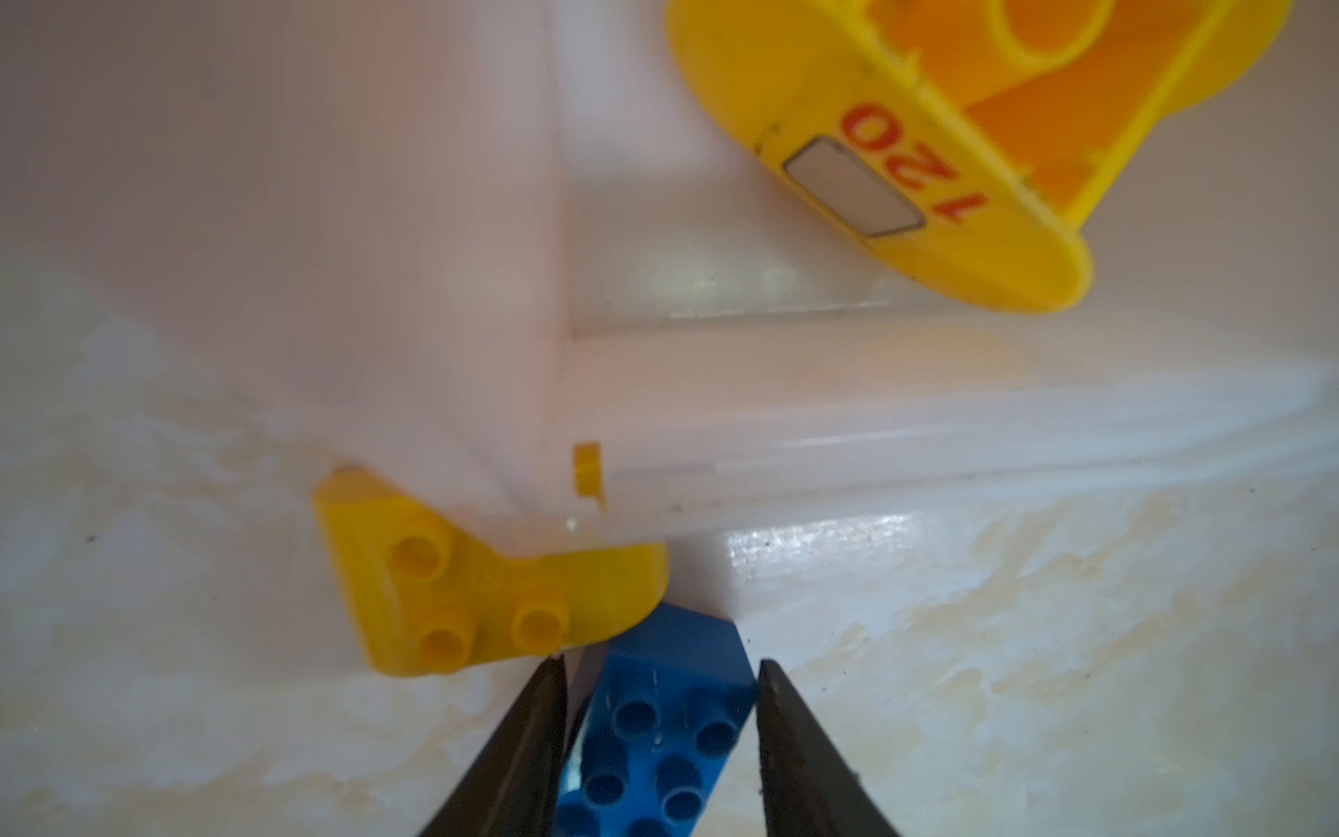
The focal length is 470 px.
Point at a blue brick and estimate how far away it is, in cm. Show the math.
Pixel: (667, 724)
Endpoints: (582, 705), (726, 763)
Size in pixels = √((726 - 582)² + (763 - 705)²) = 155 px
Physical size ≈ 2.8 cm
Depth = focal length · physical size / size in pixels = 470 · 2.8 / 155 = 8.5 cm
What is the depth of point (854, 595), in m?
0.112
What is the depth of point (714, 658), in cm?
9.3
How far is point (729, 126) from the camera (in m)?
0.073
